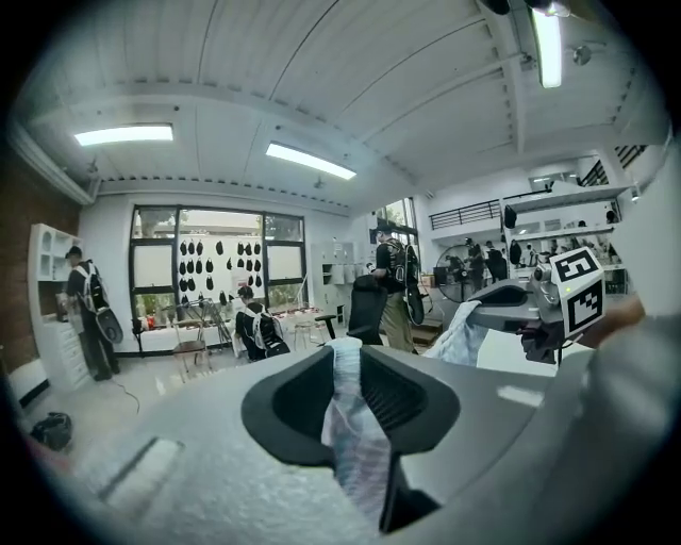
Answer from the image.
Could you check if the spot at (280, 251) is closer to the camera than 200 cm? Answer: No
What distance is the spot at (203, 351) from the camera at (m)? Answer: The spot at (203, 351) sits about 1.515 m away.
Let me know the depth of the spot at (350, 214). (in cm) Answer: The depth is 438.6 cm.
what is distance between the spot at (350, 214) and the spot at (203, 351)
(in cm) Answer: It's about 430.3 cm.
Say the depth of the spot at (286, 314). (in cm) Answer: It's roughly 303.1 cm from the lens.
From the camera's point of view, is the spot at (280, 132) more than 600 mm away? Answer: Yes
